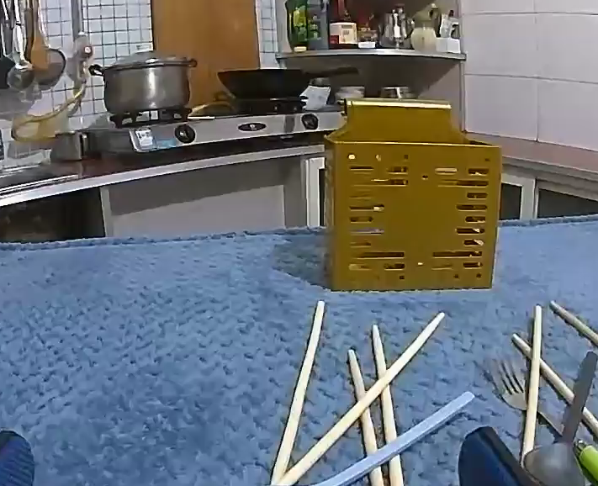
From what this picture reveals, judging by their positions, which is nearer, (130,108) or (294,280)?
(294,280)

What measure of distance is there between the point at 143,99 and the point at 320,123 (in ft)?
1.766

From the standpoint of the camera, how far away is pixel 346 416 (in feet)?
0.863

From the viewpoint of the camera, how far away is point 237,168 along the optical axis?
1.407 m

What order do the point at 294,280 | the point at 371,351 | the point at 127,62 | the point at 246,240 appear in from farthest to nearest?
the point at 127,62 → the point at 246,240 → the point at 294,280 → the point at 371,351

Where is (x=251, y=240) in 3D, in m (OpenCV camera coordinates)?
(-0.054, -0.004, 0.593)

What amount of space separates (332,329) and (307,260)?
0.512 feet

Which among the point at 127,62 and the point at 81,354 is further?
the point at 127,62

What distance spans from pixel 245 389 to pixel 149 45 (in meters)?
1.653

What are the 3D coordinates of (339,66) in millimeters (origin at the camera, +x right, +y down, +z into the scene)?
(180, -745, 2103)

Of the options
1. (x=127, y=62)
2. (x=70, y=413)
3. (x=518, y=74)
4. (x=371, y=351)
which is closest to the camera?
(x=70, y=413)

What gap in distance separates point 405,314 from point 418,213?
89 millimetres

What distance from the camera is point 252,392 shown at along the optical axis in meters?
0.301

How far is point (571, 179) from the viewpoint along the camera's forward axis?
3.841ft

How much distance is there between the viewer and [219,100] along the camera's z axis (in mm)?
1833

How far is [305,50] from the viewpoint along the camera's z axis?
1.976 meters

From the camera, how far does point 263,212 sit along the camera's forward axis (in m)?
1.502

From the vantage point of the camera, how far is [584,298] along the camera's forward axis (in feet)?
1.421

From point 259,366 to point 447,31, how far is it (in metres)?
1.921

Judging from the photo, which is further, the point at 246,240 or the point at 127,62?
the point at 127,62

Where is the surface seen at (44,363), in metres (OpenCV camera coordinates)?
(-0.176, 0.082, 0.325)

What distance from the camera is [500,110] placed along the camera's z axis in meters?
1.886

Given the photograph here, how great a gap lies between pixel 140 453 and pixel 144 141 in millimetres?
1083
